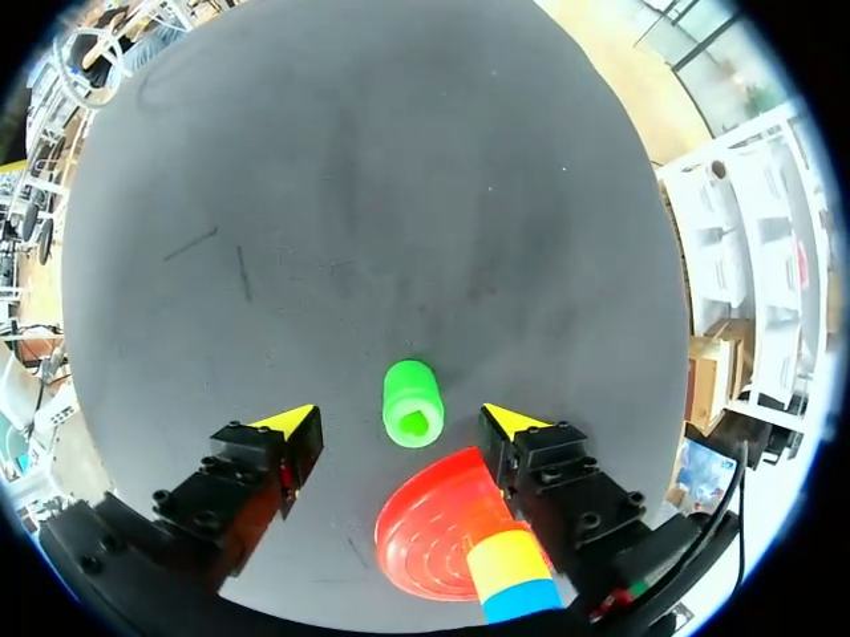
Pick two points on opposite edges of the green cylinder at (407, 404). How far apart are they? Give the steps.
True span ~ 2.2 cm
Endpoints: (384, 404), (441, 404)
Span in the image = 441 - 384 = 57 px
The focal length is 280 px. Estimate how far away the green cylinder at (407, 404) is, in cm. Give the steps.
Depth = focal length * true span / span in the image = 280 * 2.2 / 57 = 10.8 cm
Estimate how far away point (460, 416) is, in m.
0.147
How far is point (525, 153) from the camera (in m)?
0.142
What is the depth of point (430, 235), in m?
0.144
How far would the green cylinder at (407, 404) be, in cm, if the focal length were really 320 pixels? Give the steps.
Depth = focal length * true span / span in the image = 320 * 2.2 / 57 = 12.4 cm
